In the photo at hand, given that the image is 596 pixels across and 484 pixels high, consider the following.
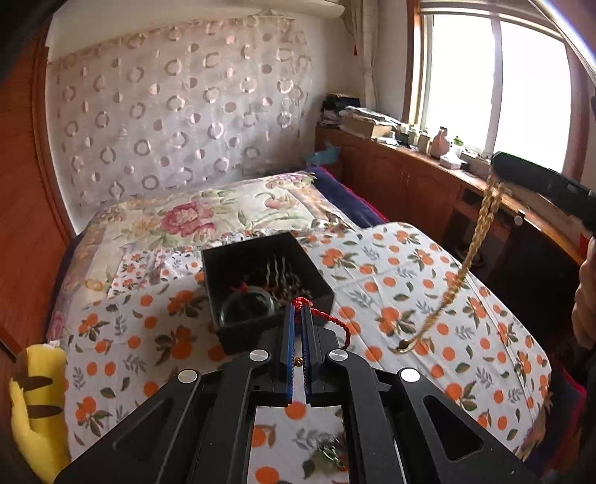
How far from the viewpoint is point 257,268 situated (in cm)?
31.9

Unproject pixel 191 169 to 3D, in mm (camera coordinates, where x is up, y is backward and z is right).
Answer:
(719, -1723, -913)

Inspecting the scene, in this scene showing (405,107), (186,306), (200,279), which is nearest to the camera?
(186,306)

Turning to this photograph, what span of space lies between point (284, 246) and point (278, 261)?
0.024 metres

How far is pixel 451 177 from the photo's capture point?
3.417 ft

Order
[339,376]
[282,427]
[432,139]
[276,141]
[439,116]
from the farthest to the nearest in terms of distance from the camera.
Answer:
1. [276,141]
2. [439,116]
3. [432,139]
4. [282,427]
5. [339,376]

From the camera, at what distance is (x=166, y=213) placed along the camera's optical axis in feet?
3.282

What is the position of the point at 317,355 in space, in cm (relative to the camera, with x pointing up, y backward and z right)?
(-3.9, -8.2, 0.8)

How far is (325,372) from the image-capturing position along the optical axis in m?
0.074

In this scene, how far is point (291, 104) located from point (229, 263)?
1.982 m

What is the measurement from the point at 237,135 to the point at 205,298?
185.2cm

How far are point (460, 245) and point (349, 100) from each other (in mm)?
1557

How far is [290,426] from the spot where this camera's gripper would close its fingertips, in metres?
0.136

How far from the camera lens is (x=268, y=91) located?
1.594 metres

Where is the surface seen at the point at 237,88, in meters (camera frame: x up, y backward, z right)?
(1.356, -1.479, -0.496)

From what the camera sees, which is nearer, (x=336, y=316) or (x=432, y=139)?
(x=336, y=316)

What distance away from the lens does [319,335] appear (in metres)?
0.096

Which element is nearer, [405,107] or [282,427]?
[282,427]

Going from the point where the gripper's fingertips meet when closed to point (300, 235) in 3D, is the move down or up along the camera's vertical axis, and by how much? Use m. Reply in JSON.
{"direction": "up", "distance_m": 0.098}

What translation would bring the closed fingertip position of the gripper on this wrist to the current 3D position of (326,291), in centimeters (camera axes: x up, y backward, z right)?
(-0.6, -11.5, 3.2)

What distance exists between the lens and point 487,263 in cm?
115.5

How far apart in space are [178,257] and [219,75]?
1.604 m

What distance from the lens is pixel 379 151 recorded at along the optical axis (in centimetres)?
147.8

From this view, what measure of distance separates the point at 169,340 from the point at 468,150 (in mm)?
1919

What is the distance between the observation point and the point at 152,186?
1.616 meters

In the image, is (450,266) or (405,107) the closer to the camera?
(450,266)

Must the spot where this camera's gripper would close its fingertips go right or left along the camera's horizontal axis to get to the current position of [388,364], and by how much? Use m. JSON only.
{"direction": "right", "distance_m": 0.104}
